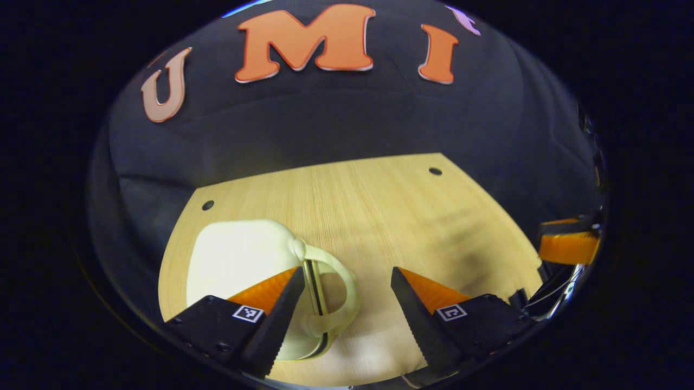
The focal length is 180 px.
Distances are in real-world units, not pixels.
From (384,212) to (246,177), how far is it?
470mm

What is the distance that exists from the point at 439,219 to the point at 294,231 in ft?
1.16

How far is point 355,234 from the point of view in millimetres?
354

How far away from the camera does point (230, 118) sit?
0.37 meters

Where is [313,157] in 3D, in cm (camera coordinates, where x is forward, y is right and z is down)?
(51.6, -10.2, -14.3)

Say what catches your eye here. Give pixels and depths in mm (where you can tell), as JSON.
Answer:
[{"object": "small cream suitcase", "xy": [238, 260]}, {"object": "wooden table", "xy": [391, 216], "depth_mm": 399}]

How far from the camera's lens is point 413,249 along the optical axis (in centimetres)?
32.2

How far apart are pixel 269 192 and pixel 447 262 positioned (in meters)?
0.49

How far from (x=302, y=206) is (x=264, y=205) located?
0.11 meters

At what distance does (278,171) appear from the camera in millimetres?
547

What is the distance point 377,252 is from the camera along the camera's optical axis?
0.32 meters

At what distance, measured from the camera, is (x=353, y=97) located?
381 mm

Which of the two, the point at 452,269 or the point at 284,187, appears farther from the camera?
the point at 284,187

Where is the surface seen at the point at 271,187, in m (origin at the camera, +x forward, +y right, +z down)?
(0.478, -0.219, -0.036)

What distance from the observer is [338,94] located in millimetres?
371

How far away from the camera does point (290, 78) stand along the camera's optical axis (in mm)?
314

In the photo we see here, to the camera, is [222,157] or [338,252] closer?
[338,252]
